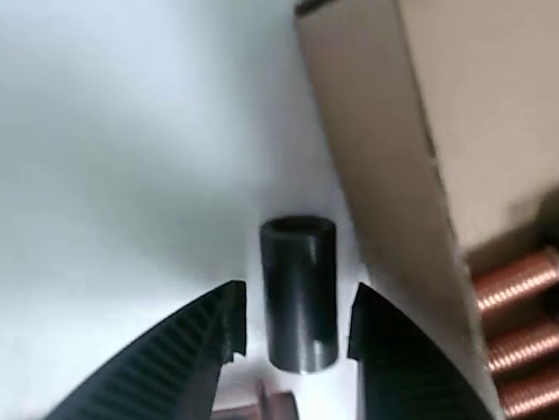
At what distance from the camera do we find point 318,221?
12.4cm

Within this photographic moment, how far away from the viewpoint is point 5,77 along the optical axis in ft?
0.35

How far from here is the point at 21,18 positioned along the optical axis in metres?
0.11

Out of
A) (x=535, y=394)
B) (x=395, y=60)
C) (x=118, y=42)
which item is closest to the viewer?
(x=395, y=60)

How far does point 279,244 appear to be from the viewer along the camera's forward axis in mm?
117

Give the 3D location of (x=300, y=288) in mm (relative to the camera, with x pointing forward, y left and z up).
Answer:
(118, -5, -18)

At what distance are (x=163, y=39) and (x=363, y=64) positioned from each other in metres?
0.05

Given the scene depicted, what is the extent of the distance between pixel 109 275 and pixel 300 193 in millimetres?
50

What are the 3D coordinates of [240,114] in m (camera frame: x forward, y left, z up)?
(0.119, 0.009, 0.022)

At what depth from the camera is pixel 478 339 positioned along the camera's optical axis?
8.6cm

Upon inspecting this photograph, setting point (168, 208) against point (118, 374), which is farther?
point (168, 208)

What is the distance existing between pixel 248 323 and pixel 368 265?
35 millimetres

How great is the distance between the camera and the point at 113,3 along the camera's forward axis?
10.9 cm

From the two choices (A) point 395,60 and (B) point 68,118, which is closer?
(A) point 395,60

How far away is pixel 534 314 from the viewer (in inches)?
5.60

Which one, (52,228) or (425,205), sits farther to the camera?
(52,228)

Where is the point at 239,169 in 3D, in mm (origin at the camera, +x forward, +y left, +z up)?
(122, 10, 10)

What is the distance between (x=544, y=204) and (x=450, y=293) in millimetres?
68

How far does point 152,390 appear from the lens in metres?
0.09

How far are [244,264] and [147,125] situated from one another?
0.04 m

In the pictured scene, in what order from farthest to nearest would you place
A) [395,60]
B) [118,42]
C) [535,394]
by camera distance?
1. [535,394]
2. [118,42]
3. [395,60]

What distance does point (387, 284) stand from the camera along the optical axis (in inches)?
4.75

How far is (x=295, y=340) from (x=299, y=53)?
0.07 meters
